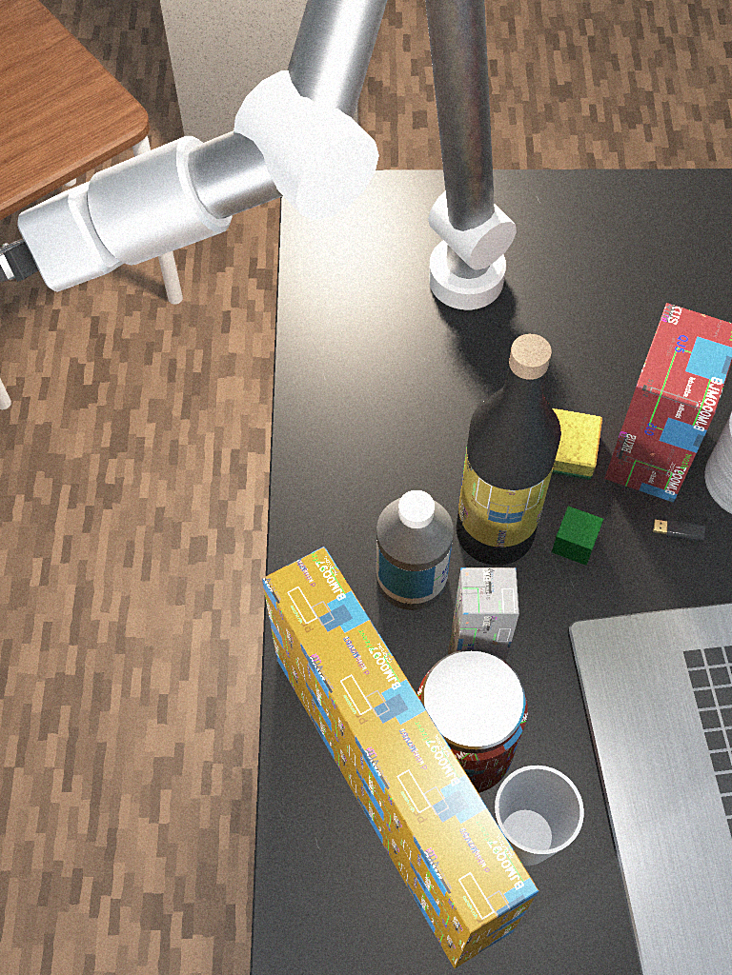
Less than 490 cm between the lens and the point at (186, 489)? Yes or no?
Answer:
yes
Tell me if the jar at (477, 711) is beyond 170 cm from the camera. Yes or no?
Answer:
no
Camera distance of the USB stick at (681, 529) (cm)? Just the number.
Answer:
117.8
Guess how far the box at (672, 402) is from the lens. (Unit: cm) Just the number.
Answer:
106.7
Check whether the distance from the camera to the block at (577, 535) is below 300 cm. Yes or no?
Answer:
yes
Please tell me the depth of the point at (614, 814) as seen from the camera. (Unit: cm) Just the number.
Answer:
104.6
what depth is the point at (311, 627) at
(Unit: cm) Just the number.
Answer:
94.5
